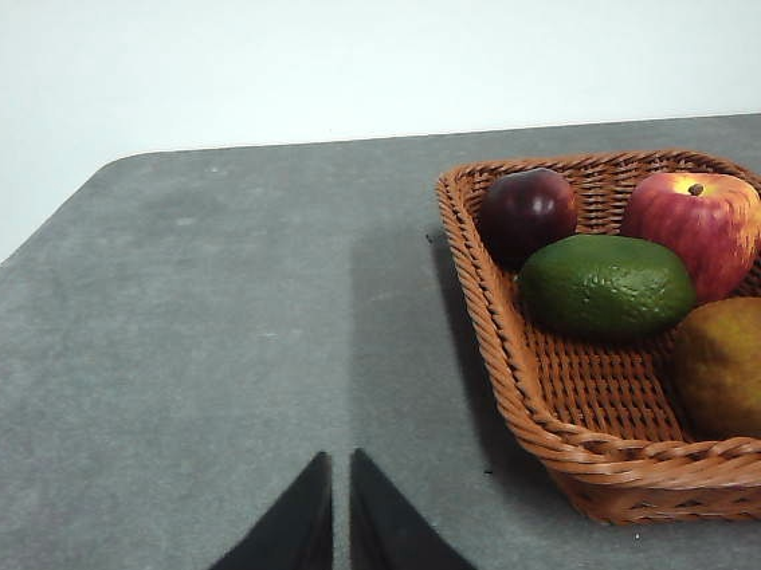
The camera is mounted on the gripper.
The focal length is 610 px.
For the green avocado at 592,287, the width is 2.1 in.
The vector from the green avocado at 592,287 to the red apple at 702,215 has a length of 3.0 in.
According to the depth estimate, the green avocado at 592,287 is 11.7 in from the camera.
